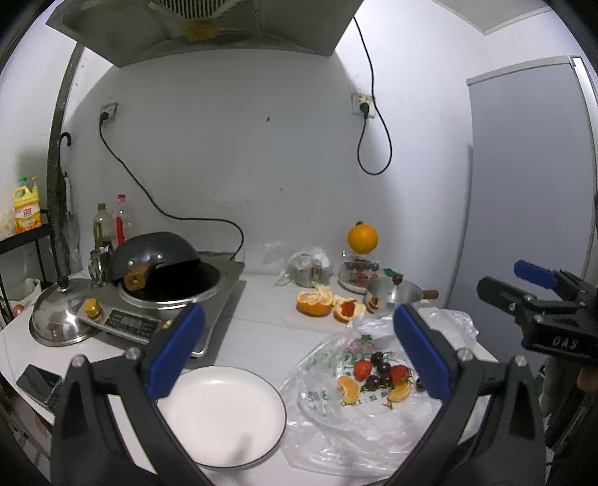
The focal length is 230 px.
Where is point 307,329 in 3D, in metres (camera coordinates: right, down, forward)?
(0.024, 0.204, 0.506)

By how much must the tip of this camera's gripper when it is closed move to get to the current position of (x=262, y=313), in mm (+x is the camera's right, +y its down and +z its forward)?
(-88, 148, 428)

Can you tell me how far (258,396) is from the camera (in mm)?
291

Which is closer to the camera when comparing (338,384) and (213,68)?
(338,384)

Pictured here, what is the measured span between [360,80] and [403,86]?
19.2 cm

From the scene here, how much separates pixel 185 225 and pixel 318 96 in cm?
64.8

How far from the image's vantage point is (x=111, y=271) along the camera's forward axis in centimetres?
44.0

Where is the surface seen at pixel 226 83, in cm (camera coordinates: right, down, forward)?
(-24.6, -55.0, 62.9)

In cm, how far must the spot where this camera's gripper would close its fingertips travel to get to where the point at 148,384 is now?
9.2

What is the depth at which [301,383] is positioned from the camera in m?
0.319

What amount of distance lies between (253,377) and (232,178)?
60.4 cm

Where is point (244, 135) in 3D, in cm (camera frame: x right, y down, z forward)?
(-17.3, -35.1, 68.8)

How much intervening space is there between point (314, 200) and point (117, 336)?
70.4 centimetres

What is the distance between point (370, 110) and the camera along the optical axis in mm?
704

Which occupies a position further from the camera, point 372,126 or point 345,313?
point 372,126

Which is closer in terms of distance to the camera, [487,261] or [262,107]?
[487,261]

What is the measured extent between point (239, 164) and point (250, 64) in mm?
386

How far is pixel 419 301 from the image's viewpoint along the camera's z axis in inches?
20.56

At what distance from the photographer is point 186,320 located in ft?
0.300

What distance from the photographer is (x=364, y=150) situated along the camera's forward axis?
743mm

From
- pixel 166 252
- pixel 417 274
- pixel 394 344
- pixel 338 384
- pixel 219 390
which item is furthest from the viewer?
pixel 417 274

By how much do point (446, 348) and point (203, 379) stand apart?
0.358 meters

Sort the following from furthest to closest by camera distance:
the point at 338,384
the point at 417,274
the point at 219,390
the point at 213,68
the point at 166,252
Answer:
the point at 417,274
the point at 213,68
the point at 166,252
the point at 338,384
the point at 219,390

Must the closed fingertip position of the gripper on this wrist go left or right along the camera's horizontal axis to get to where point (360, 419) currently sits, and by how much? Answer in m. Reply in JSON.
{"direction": "right", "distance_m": 0.097}

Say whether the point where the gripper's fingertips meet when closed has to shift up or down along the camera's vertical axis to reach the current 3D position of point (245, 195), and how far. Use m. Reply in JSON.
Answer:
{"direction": "up", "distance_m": 0.188}

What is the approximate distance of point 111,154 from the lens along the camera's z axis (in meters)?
0.620

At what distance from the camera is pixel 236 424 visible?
0.778 ft
